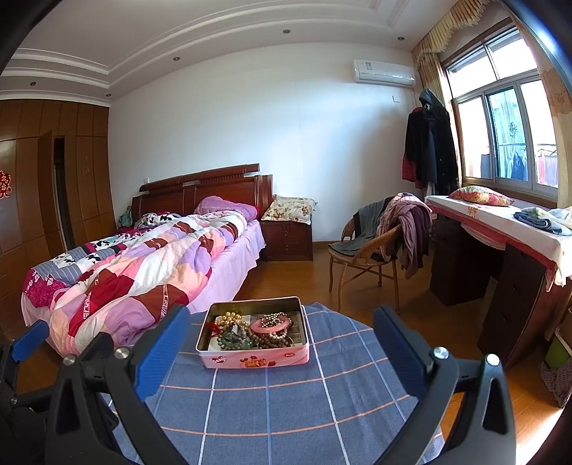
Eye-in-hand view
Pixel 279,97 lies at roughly 2.2 m from the camera.
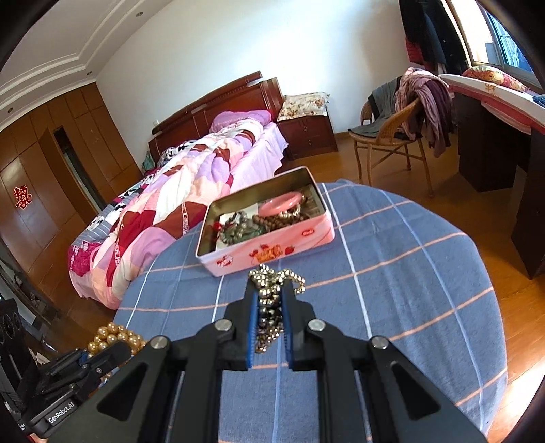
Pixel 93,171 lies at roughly 2.2 m from the camera.
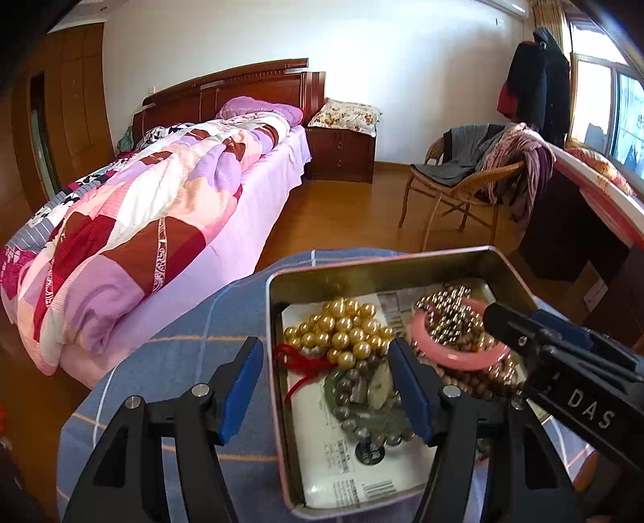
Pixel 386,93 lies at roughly 1.7 m from the camera.
